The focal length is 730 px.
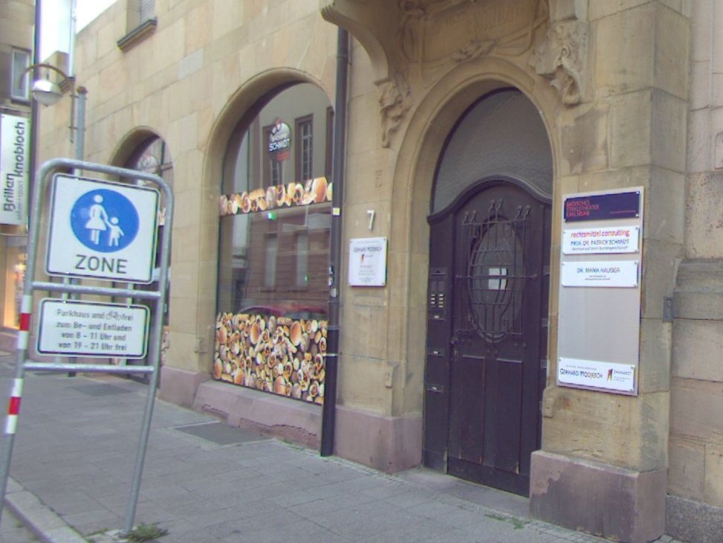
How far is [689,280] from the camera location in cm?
415

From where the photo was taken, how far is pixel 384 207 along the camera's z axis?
20.6 feet

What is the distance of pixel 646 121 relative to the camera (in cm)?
415

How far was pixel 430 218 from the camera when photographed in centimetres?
617

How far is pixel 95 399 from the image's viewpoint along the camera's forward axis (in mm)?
10000

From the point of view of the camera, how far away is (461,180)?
21.9ft

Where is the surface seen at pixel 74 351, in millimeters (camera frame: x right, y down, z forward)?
(-1695, 473, 4835)

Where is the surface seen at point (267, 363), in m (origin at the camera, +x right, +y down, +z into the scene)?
(-1.00, 0.97, 8.37)

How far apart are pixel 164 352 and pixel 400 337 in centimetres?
495

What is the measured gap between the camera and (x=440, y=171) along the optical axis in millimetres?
6469

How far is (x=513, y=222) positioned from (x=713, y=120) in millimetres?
1669

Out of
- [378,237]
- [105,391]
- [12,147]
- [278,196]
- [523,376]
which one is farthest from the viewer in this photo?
[12,147]

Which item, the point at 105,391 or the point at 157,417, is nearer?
the point at 157,417

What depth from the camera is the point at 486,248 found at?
6552 mm

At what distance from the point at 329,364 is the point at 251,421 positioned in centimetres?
169

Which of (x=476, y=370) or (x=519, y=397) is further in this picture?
(x=476, y=370)

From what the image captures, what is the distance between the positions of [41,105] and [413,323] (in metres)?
12.5

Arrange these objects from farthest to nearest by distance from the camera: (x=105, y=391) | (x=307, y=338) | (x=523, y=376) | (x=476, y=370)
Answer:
1. (x=105, y=391)
2. (x=307, y=338)
3. (x=476, y=370)
4. (x=523, y=376)

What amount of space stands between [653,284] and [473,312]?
106 inches

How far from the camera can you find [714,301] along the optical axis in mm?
3983

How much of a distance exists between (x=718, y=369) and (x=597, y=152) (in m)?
1.47

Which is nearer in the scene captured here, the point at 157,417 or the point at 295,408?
the point at 295,408

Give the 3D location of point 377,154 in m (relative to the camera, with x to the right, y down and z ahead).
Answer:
(0.15, -0.96, 6.37)
